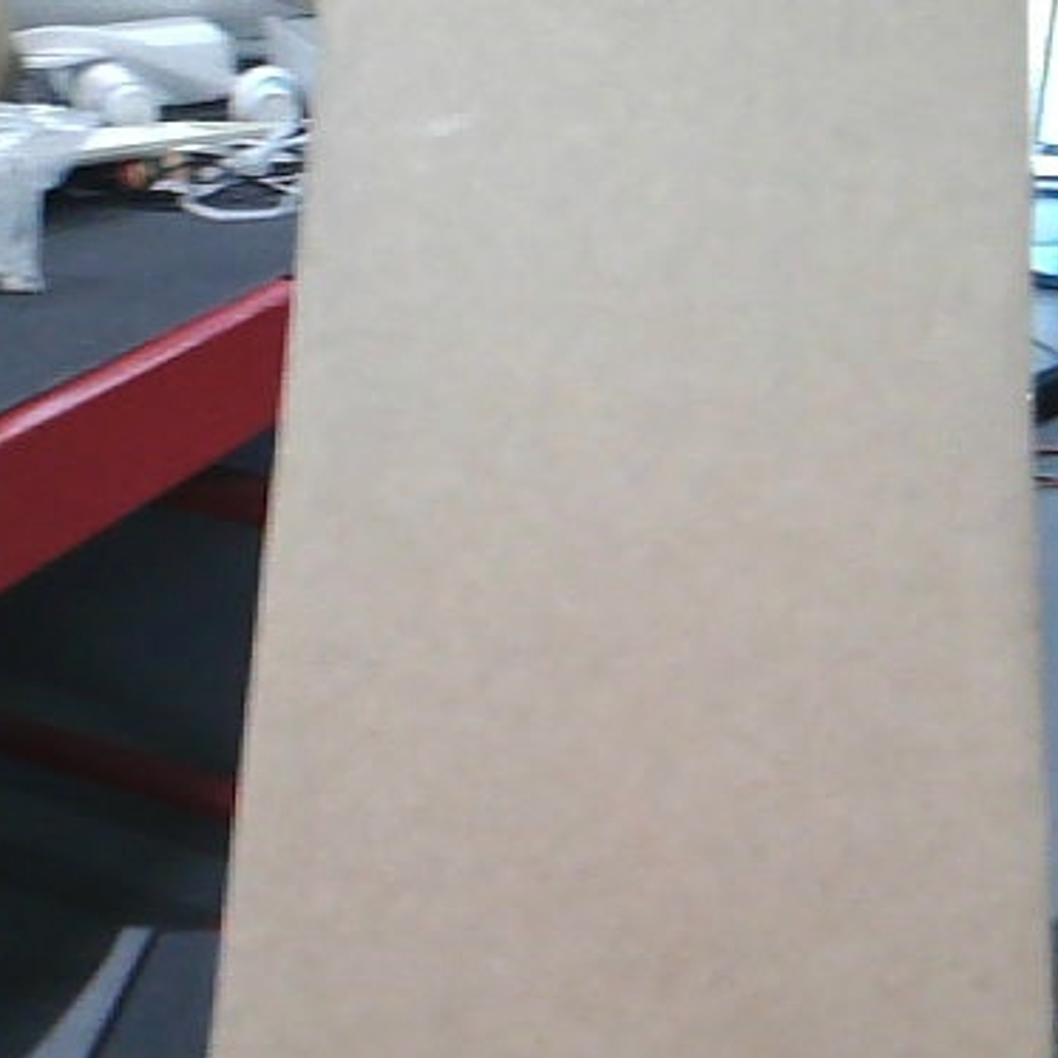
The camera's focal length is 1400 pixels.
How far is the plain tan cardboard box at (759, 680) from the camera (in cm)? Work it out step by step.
True size ≈ 4.6 cm
Opposite edges: (256, 680), (1036, 680)
Size in pixels = 1036 - 256 = 780 px
Depth = focal length * true size / size in pixels = 1400 * 4.6 / 780 = 8.3 cm
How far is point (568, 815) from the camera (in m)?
0.08
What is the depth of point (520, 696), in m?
0.08
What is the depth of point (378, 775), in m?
0.08
